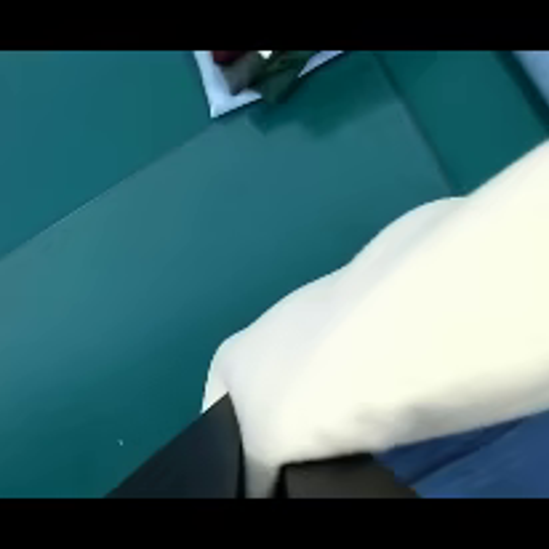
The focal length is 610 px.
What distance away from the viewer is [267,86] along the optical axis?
2.062 ft

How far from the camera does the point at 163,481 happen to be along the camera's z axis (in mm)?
106

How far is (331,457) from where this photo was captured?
4.84 inches

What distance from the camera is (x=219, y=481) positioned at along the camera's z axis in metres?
0.113

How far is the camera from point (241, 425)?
0.138 m

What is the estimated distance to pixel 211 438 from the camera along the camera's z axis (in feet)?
0.416

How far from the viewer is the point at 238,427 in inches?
5.39
